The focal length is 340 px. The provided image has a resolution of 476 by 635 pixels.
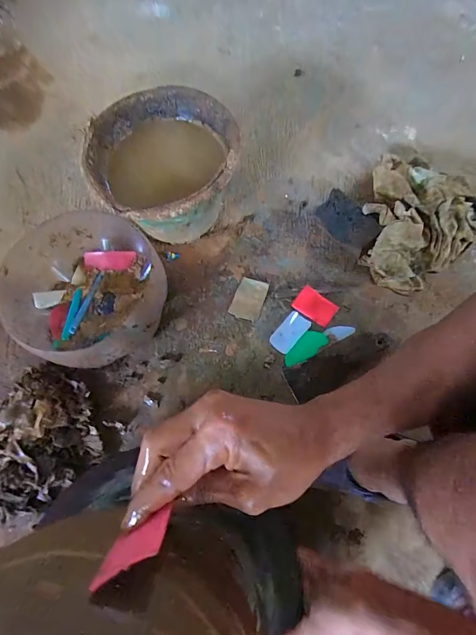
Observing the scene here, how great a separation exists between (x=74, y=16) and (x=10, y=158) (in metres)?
0.460

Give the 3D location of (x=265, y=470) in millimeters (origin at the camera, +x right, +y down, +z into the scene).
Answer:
(17, 97, 219)

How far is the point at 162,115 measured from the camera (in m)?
0.632

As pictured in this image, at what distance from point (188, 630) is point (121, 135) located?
0.683 m

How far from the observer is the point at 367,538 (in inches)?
19.44

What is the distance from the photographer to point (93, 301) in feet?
2.025

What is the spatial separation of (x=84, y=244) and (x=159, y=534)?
568 millimetres

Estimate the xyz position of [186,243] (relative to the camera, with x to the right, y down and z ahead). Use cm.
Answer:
(-10.1, -14.5, 67.0)

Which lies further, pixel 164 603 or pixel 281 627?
pixel 281 627

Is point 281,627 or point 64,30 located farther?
point 64,30

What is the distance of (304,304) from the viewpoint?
61.6 centimetres

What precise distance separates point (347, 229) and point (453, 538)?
0.548 meters

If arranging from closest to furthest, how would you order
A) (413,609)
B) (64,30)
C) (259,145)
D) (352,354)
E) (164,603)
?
(164,603), (413,609), (352,354), (259,145), (64,30)

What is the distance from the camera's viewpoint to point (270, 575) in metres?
0.412

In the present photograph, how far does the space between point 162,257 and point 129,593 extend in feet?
1.823

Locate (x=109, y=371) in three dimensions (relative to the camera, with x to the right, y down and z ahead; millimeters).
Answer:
(-219, 92, 585)

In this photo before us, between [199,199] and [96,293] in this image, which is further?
[96,293]

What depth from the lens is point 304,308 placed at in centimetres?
61.5

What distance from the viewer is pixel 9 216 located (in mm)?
724

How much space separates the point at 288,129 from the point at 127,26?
2.360ft

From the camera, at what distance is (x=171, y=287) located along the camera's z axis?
2.107 ft

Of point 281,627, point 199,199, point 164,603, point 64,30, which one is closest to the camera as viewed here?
point 164,603

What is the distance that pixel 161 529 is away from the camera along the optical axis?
7.92 inches
